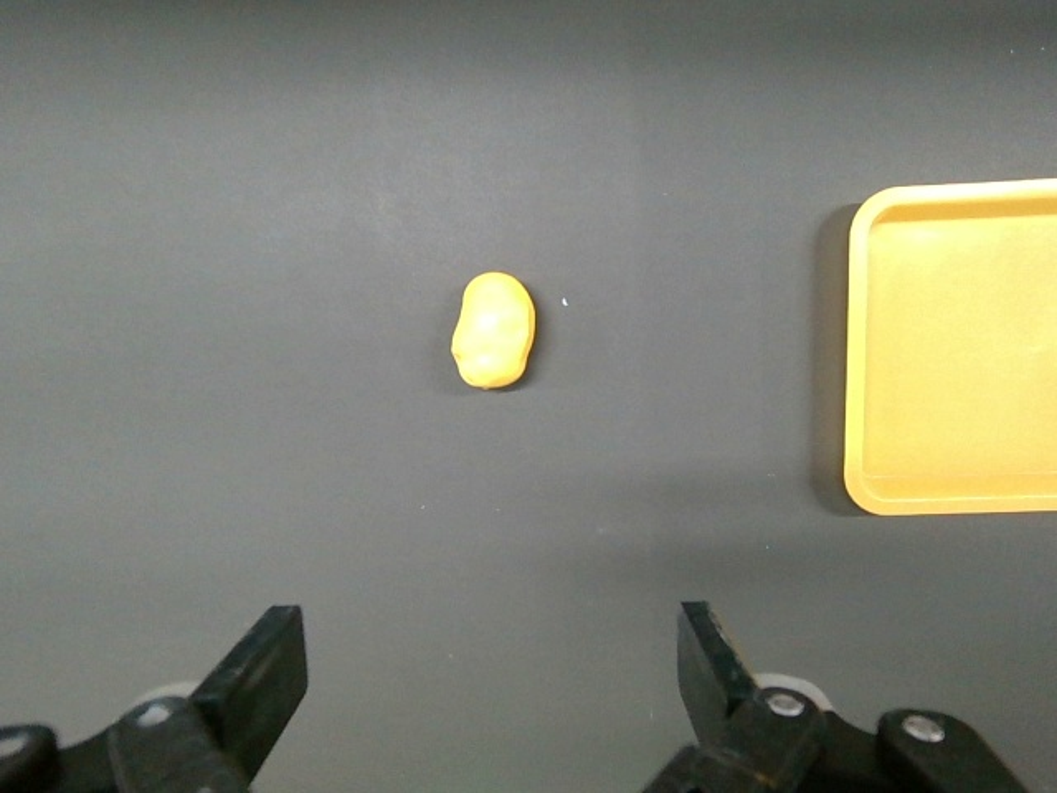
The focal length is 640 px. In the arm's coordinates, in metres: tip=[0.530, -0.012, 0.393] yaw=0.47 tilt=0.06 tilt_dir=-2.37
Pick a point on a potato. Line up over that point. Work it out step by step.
Potato: at (492, 331)
Where the gripper would land: (550, 425)
Offset right in the image ≈ -0.042 m
Offset up in the image ≈ 0.083 m
Image right, in the arm's axes = (cos(yaw), sin(yaw)) = (cos(0.47), sin(0.47)) = (0.892, 0.453)
Image up, in the arm's axes = (-sin(yaw), cos(yaw)) = (-0.453, 0.892)
Move = offset right · image right + offset up · image up = -0.042 · (0.892, 0.453) + 0.083 · (-0.453, 0.892) = (-0.075, 0.055) m
Target = tip + move = (0.530, -0.012) + (-0.075, 0.055) = (0.455, 0.043) m
Length of the move = √((-0.075)² + 0.055²) = 0.093 m
Lined up before moving (within 0.02 m)? 0.093 ≥ 0.02, so no
